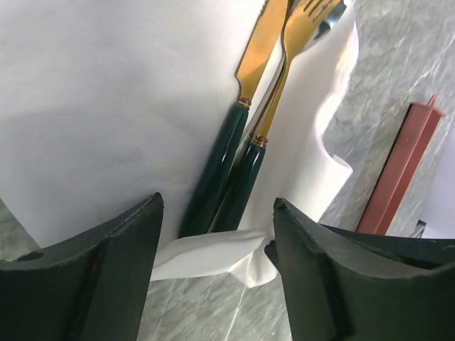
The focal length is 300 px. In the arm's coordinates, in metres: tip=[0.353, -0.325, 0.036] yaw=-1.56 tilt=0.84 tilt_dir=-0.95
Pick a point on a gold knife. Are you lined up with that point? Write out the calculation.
Gold knife: at (204, 202)
Where the gripper would land if it went straight down: (191, 187)
Offset right in the image ≈ 0.003 m
Offset up in the image ≈ -0.009 m
Image right, in the arm's axes = (cos(yaw), sin(yaw)) = (cos(-1.56), sin(-1.56)) = (0.011, -1.000)
Image up, in the arm's axes = (-sin(yaw), cos(yaw)) = (1.000, 0.011)
Move = offset right * image right + offset up * image up = 0.003 * (0.011, -1.000) + (-0.009) * (1.000, 0.011) = (-0.009, -0.003) m
Goal = tip + move = (0.353, -0.325) + (-0.009, -0.003) = (0.344, -0.328) m
Distance to move = sqrt((-0.009)^2 + (-0.003)^2) = 0.009 m
Lined up (within 0.02 m)? 0.009 < 0.02, so yes
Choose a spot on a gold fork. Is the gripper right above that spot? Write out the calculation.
Gold fork: at (319, 1)
Where the gripper would land if it went straight down: (191, 187)
Offset right in the image ≈ 0.074 m
Offset up in the image ≈ 0.091 m
Image right, in the arm's axes = (cos(yaw), sin(yaw)) = (cos(-1.56), sin(-1.56)) = (0.011, -1.000)
Image up, in the arm's axes = (-sin(yaw), cos(yaw)) = (1.000, 0.011)
Move = offset right * image right + offset up * image up = 0.074 * (0.011, -1.000) + 0.091 * (1.000, 0.011) = (0.092, -0.073) m
Goal = tip + move = (0.353, -0.325) + (0.092, -0.073) = (0.445, -0.398) m
Distance to move = sqrt(0.092^2 + (-0.073)^2) = 0.117 m
Lined up (within 0.02 m)? 0.117 >= 0.02, so no
